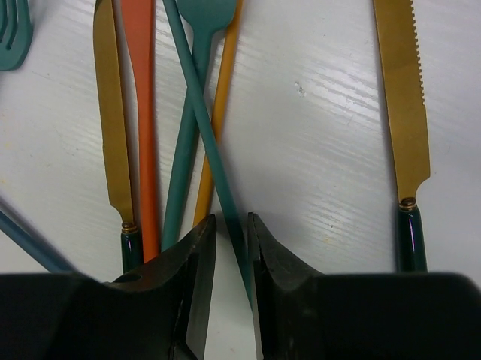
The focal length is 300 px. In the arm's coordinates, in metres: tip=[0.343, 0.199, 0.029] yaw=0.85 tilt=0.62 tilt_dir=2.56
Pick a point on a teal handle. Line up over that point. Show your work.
Teal handle: pixel (222, 191)
Where the gripper would land: (231, 220)
Offset right in the picture ~ -0.004 m
Offset up in the picture ~ 0.017 m
Picture right, in the arm's axes = (cos(yaw), sin(yaw)) = (cos(0.85), sin(0.85)) = (0.660, 0.751)
Picture up, in the arm's axes = (-sin(yaw), cos(yaw)) = (-0.751, 0.660)
Move = offset right * picture right + offset up * picture up = -0.004 * (0.660, 0.751) + 0.017 * (-0.751, 0.660) = (-0.015, 0.008) m
Target = tip + move = (0.343, 0.199) + (-0.015, 0.008) = (0.328, 0.207) m
Distance to move = sqrt((-0.015)**2 + 0.008**2) = 0.017 m
Lined up already (within 0.02 m)? 0.017 < 0.02, so yes
